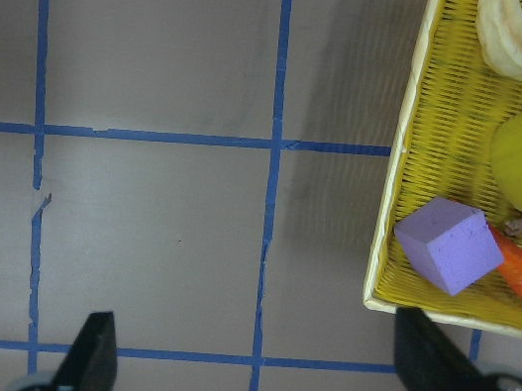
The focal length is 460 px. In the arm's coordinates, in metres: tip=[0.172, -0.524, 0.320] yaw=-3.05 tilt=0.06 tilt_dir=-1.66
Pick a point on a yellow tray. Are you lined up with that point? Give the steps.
Yellow tray: pixel (457, 101)
Where the gripper would land: (229, 196)
Gap right in the picture ~ 0.232 m
Gap up in the picture ~ 0.093 m
Picture right, in the arm's axes = (cos(yaw), sin(yaw)) = (cos(-3.05), sin(-3.05)) = (-0.996, -0.091)
Picture up, in the arm's axes = (-sin(yaw), cos(yaw)) = (0.091, -0.996)
Move = gap right * picture right + gap up * picture up = 0.232 * (-0.996, -0.091) + 0.093 * (0.091, -0.996) = (-0.223, -0.114) m
Target = tip + move = (0.172, -0.524) + (-0.223, -0.114) = (-0.051, -0.638) m
Distance to move = sqrt((-0.223)**2 + (-0.114)**2) = 0.250 m
Lined up (within 0.02 m)? 0.250 >= 0.02, so no
